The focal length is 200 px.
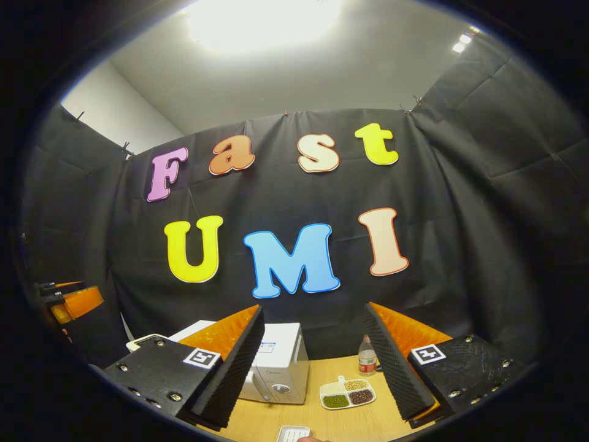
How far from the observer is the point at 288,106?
6.423 ft

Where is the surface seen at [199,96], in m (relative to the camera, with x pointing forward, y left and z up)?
(1.576, 1.097, 1.577)

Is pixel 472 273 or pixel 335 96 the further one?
pixel 335 96

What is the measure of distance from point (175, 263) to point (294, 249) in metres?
0.545

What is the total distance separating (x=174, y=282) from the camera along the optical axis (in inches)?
28.74

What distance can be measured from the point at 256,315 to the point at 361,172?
0.813m

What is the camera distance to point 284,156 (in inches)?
33.29

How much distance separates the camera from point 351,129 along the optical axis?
870mm

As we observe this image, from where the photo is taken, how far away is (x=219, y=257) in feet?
2.467

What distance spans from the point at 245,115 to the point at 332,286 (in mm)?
2321

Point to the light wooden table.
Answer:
(346, 423)

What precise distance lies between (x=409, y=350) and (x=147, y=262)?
105.7 cm

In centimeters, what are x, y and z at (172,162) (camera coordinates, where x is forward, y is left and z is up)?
(88.1, 67.2, 36.3)

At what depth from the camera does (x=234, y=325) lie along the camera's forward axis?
0.110m

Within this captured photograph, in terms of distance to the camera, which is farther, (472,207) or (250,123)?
(250,123)

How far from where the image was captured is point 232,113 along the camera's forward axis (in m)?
1.976

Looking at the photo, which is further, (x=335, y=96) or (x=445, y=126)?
(x=335, y=96)

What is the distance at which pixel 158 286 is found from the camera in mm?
724
